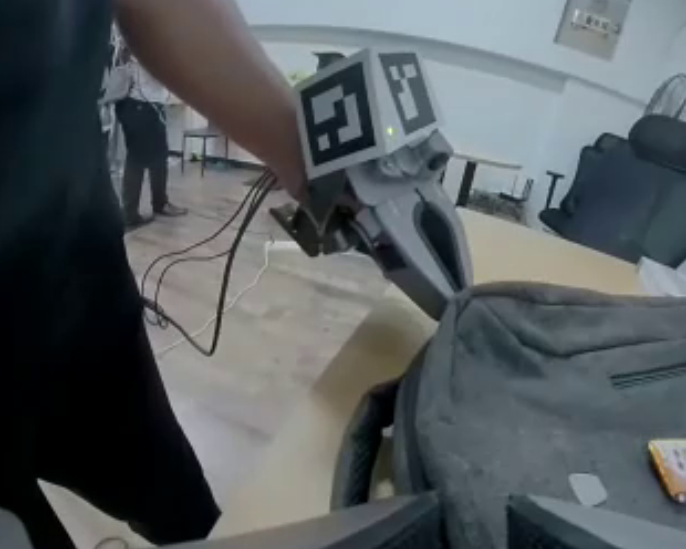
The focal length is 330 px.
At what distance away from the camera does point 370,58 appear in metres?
0.183

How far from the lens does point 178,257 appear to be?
2049mm

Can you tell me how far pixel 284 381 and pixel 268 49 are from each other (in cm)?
308.7

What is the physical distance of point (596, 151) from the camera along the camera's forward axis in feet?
6.287

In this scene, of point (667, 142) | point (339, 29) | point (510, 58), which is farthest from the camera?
point (339, 29)

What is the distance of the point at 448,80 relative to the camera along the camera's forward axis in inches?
96.31

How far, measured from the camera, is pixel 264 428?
108.7 cm

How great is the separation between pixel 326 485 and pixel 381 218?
16.6 centimetres

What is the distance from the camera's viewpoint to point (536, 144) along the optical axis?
2.273 meters

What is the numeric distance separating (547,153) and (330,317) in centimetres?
205.9

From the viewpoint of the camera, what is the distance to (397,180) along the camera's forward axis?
0.781ft

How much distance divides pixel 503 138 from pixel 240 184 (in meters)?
2.305

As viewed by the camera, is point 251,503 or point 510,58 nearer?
point 251,503

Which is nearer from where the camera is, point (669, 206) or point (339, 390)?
point (339, 390)

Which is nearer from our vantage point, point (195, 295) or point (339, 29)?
point (195, 295)

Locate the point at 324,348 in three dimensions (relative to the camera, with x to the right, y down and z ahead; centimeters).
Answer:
(-8.5, 30.1, 141.4)

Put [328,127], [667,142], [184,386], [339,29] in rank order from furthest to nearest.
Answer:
[339,29] > [184,386] > [667,142] > [328,127]

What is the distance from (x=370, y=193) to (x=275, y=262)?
6.016ft

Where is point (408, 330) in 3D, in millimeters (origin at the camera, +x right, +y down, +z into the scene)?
(54, 48, 285)

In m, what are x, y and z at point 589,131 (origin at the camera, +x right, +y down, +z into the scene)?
(1.718, -1.170, 2.004)

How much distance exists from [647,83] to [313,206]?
284.8 centimetres

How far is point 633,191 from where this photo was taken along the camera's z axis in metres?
0.767

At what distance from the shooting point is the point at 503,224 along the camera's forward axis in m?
0.601
